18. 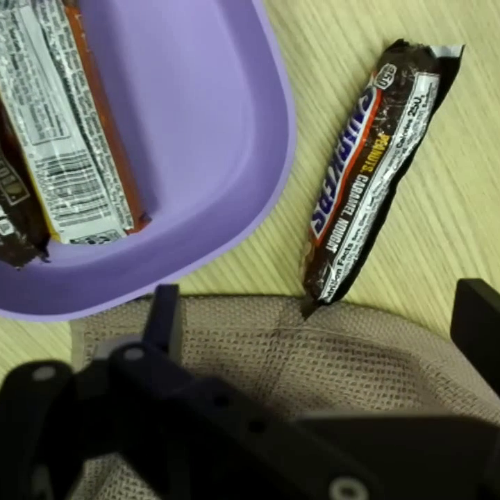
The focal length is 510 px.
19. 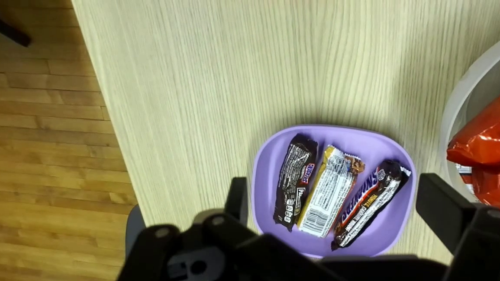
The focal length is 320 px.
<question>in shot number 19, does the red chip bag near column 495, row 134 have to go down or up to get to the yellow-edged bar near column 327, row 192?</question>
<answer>down</answer>
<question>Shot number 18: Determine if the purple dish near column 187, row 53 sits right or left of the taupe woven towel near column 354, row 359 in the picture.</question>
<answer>left</answer>
